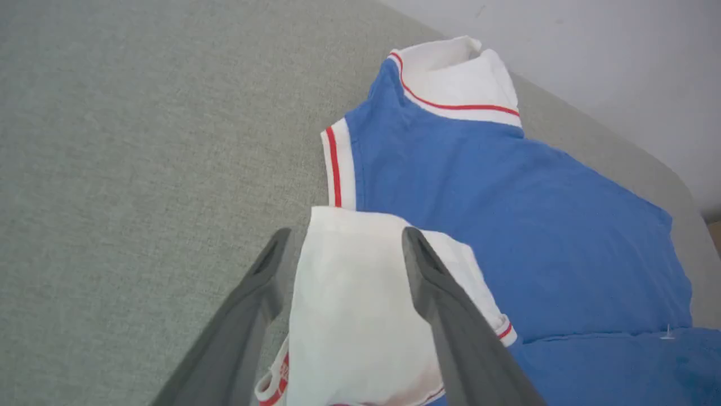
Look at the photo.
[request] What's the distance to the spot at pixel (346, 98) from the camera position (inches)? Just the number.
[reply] 9.2
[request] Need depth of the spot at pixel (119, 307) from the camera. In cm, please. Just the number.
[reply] 13.7
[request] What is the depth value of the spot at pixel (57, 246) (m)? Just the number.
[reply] 0.136
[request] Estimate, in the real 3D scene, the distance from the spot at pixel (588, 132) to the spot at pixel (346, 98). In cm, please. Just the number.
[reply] 34.8
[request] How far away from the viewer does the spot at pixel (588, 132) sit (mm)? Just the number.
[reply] 366
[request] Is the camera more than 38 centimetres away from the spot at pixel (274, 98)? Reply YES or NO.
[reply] NO.
